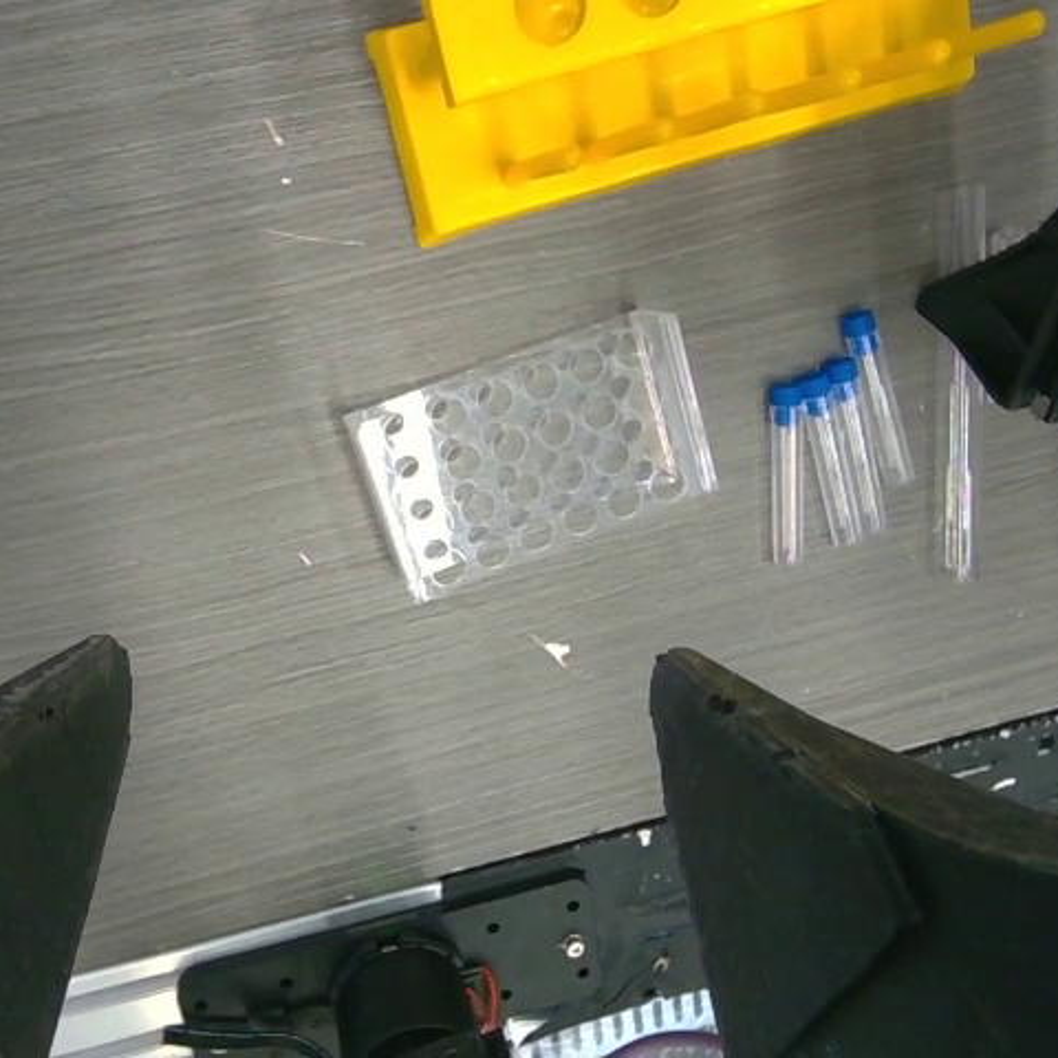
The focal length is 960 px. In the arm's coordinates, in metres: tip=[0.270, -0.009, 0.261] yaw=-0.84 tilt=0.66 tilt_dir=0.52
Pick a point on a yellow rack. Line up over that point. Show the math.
Yellow rack: at (563, 115)
Going straight down, the gripper lands at: (301, 443)
Offset right in the image ~ 0.100 m
Offset up in the image ~ 0.124 m
Image right, in the arm's axes = (cos(yaw), sin(yaw)) = (cos(-0.84), sin(-0.84)) = (0.667, -0.745)
Image up, in the arm's axes = (-sin(yaw), cos(yaw)) = (0.745, 0.667)
Move = offset right * image right + offset up * image up = 0.100 * (0.667, -0.745) + 0.124 * (0.745, 0.667) = (0.159, 0.008) m
New position = tip + move = (0.270, -0.009) + (0.159, 0.008) = (0.429, -0.001) m
Length of the move = sqrt(0.159**2 + 0.008**2) = 0.159 m
Already lined up (within 0.02 m)? 0.159 >= 0.02, so no
